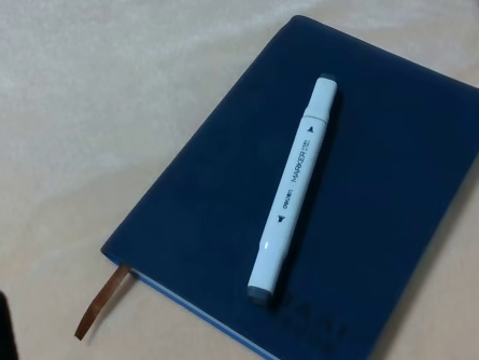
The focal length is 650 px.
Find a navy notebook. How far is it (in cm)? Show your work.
Pixel: (408, 127)
Opposite edges: (205, 122), (422, 252)
Apparent span = sqrt((422 - 205)^2 + (252 - 122)^2) = 253 px
Real span: about 14.9 cm
Depth = focal length * real span / apparent span = 650 * 14.9 / 253 = 38.3 cm
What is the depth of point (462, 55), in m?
0.438
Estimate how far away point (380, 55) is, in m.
0.425
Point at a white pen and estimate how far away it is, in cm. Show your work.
Pixel: (279, 230)
Opposite edges: (279, 186), (305, 194)
Apparent span = sqrt((305 - 279)^2 + (194 - 186)^2) = 27 px
Real span: about 1.5 cm
Depth = focal length * real span / apparent span = 650 * 1.5 / 27 = 36.1 cm
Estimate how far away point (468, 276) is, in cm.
35.7
